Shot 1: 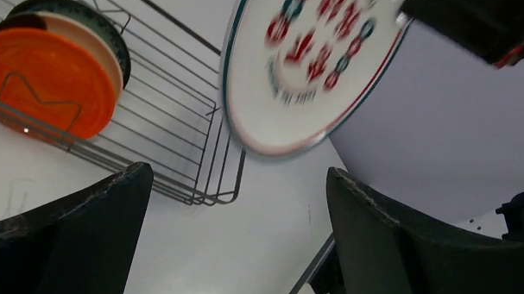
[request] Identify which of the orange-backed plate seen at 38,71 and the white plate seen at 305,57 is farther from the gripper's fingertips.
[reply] the orange-backed plate
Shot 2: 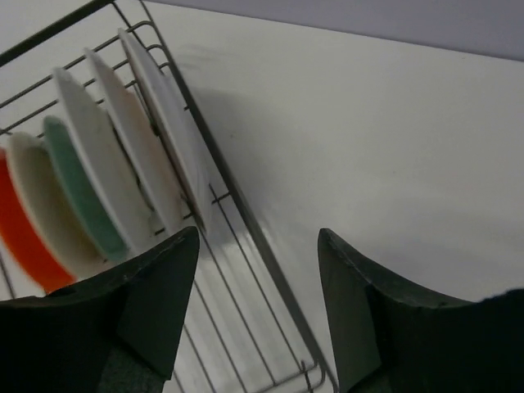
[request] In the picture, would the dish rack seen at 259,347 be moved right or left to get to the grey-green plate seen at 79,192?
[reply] left
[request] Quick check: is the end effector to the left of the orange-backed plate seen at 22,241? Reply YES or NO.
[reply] NO
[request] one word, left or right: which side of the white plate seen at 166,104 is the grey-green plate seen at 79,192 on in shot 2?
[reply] left
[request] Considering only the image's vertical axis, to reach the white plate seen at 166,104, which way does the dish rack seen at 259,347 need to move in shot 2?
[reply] up
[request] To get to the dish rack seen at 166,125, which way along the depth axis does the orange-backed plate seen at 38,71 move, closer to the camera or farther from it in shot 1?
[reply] farther
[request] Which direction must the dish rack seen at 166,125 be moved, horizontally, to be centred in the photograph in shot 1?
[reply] right
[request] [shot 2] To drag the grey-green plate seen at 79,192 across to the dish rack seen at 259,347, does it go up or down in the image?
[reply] down
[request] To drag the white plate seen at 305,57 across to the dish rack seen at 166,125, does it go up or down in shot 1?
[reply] down
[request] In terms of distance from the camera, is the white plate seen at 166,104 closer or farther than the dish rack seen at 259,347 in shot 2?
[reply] closer
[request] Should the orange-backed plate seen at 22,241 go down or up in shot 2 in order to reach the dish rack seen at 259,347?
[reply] down
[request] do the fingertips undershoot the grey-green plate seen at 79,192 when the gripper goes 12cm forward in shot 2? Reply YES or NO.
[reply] NO
